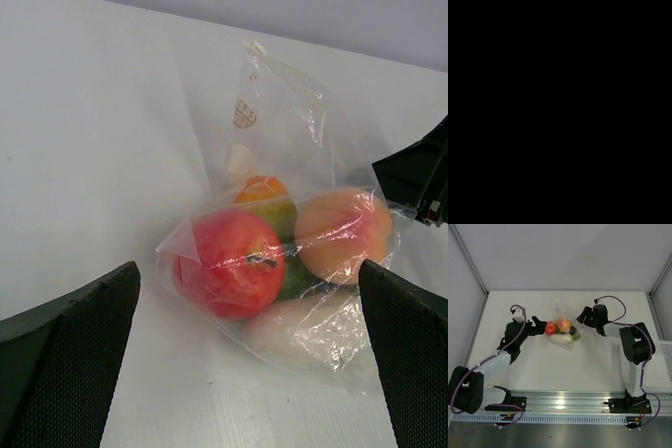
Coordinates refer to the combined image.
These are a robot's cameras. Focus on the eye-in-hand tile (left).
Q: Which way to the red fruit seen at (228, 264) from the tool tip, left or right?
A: left
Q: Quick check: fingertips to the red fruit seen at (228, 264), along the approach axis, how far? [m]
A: about 0.055 m
